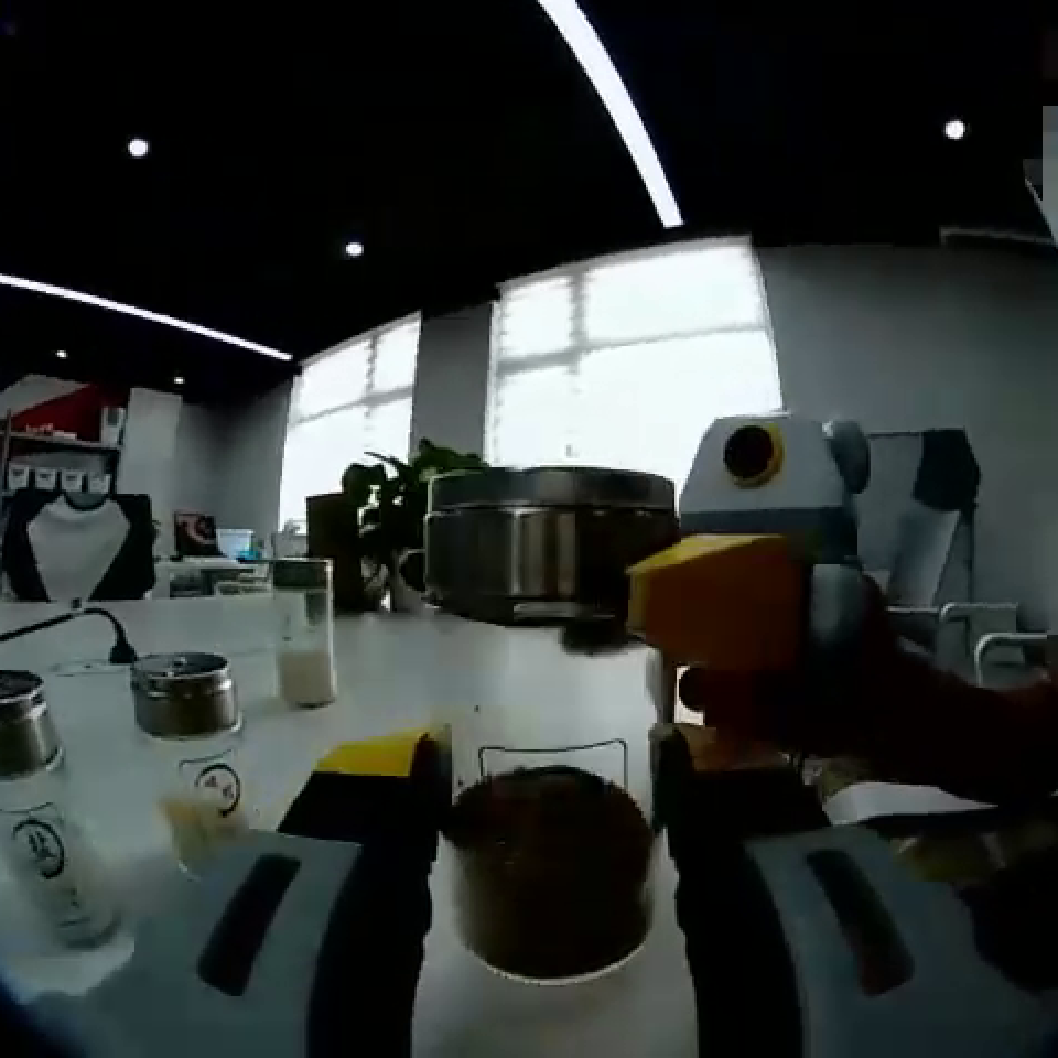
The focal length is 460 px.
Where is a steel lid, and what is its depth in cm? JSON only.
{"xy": [543, 486], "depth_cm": 8.2}
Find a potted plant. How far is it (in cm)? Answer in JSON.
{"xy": [386, 486], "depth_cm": 92.6}
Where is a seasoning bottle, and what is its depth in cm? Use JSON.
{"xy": [184, 695], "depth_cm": 11.1}
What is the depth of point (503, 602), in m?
0.082
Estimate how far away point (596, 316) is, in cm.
255.8
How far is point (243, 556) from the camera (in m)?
2.812
